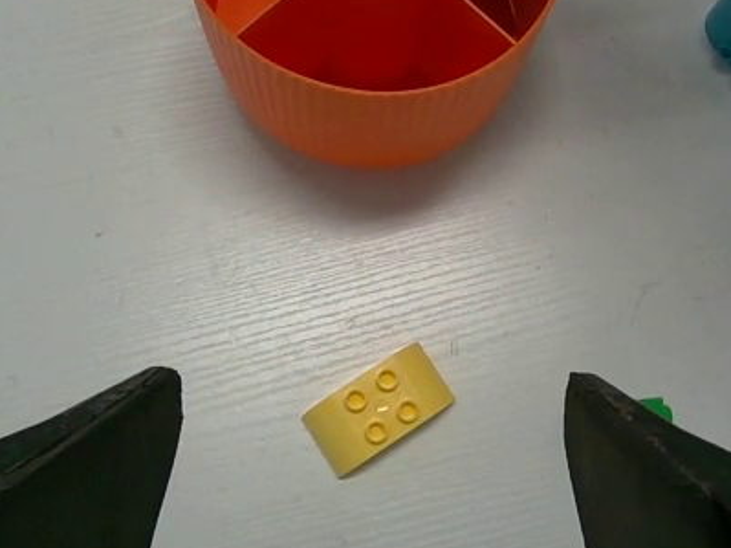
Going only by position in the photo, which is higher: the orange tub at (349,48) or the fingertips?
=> In the photo, the orange tub at (349,48) appears higher than the fingertips.
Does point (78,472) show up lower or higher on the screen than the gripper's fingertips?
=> Point (78,472) is lower in the picture.
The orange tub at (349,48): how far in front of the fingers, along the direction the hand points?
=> Something like 19.6 centimetres.
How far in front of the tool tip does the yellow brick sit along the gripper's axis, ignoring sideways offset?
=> Approximately 8.5 centimetres.
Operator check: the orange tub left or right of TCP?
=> Left, that's it.
